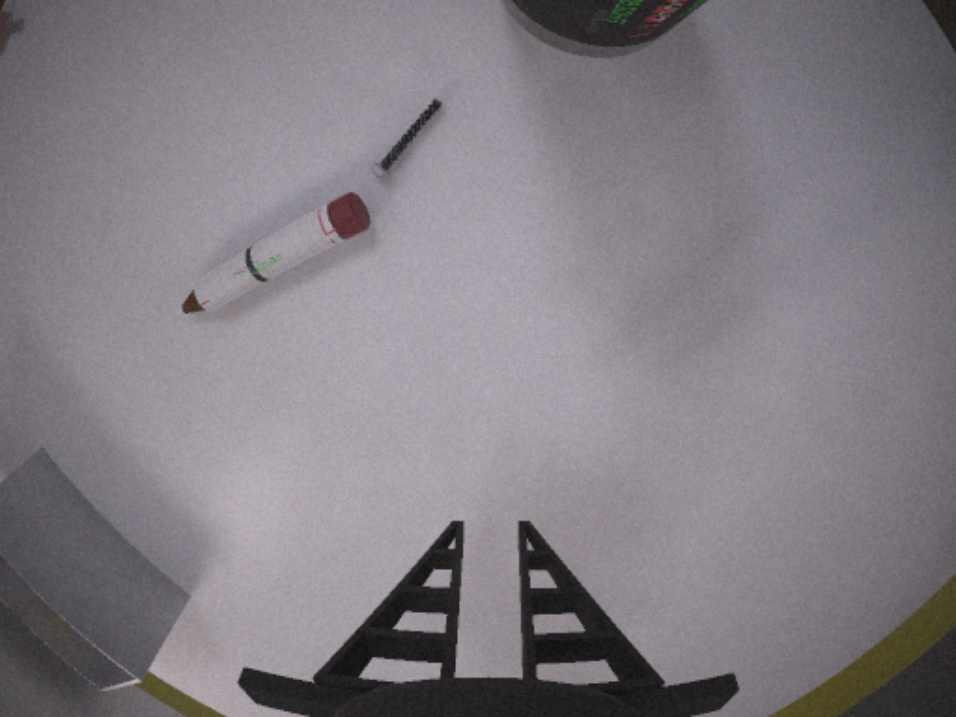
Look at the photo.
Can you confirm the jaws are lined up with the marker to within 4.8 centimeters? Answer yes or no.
no
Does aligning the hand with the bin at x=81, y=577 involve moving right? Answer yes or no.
no
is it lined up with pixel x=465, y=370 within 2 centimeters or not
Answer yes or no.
no
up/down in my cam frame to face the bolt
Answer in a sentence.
Per the wrist feed, pointing the jaws at the bolt needs a move up.
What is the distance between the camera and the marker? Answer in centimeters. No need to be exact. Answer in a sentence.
From the lens, the marker is about 14 centimeters away.
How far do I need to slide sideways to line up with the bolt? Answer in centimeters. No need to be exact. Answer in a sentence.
Centering the tool tip on the bolt calls for a sideways translation of 3 centimeters to the left.
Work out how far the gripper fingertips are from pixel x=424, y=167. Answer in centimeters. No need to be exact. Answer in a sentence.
Pixel x=424, y=167 sits 12 centimeters from the gripper's fingertips.
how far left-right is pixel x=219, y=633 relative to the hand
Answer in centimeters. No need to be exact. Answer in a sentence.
The sideways correction needed to align the end effector with pixel x=219, y=633 is 21 centimeters to the left.
